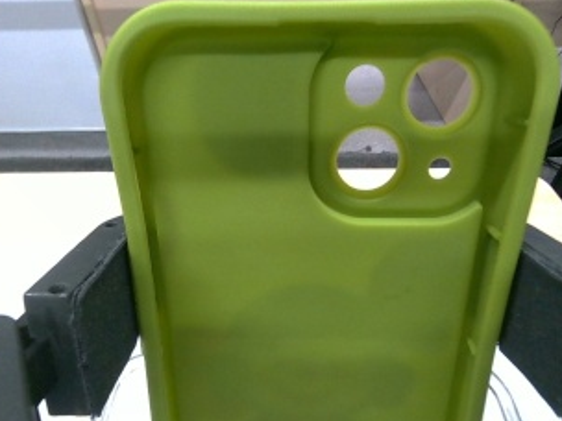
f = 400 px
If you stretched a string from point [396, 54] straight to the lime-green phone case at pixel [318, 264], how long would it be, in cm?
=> 4.1
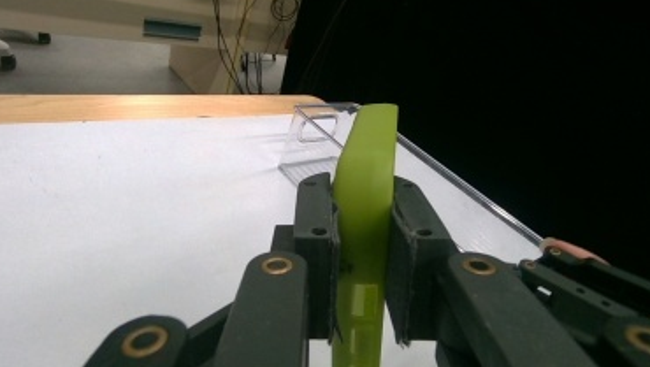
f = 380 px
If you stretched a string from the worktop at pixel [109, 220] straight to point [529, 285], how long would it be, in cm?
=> 27.7
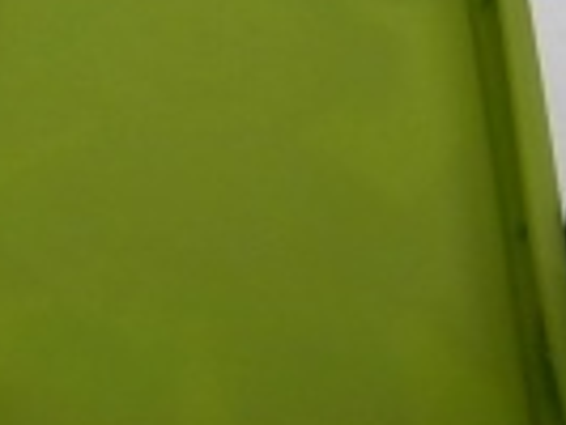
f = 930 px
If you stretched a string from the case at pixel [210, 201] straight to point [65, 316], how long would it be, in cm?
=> 2.0
